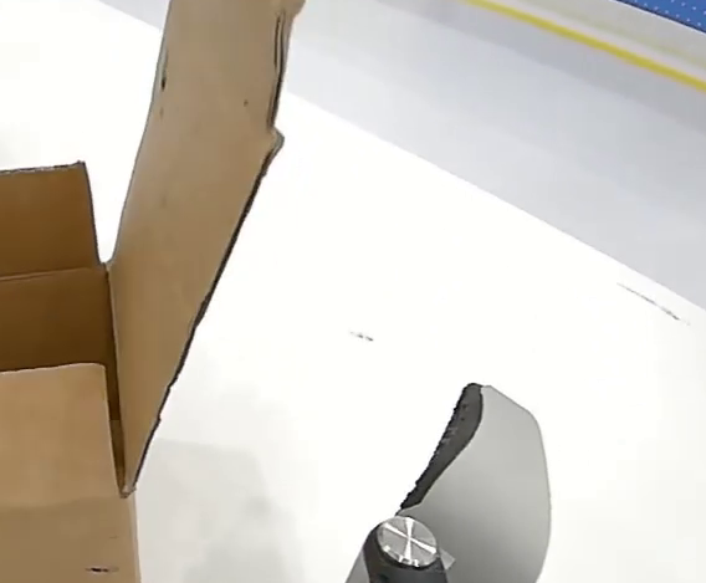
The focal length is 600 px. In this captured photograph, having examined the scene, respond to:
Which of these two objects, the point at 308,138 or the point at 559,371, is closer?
the point at 559,371

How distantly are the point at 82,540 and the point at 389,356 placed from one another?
0.17 metres

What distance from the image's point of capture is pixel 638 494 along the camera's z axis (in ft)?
0.83

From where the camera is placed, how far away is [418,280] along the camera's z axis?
0.32 m

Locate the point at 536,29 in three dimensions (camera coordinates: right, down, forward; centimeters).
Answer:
(63.0, -95.4, 262.2)

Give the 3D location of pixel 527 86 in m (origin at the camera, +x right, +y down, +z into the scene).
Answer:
(0.518, -0.646, 2.257)

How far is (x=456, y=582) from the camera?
85mm

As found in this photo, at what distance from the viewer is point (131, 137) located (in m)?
0.38

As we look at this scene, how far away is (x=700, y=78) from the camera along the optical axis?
245.2 cm

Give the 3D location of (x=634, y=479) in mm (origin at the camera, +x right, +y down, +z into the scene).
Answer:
(103, 72, 257)

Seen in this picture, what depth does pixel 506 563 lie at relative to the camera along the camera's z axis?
0.09 m

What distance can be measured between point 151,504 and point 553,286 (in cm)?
22.9

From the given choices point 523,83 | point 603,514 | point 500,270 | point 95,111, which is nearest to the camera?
point 603,514

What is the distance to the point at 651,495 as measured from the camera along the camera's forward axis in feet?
0.83

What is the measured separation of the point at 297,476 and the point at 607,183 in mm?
1823

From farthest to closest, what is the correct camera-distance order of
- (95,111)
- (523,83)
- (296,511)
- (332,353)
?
(523,83)
(95,111)
(332,353)
(296,511)

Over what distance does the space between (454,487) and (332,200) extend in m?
0.28

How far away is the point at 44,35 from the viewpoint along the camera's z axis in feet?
1.59

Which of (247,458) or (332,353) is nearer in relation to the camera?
(247,458)

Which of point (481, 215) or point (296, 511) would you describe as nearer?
point (296, 511)

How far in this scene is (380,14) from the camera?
2538mm

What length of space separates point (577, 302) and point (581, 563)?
0.14 metres

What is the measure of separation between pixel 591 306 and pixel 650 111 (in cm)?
214.7
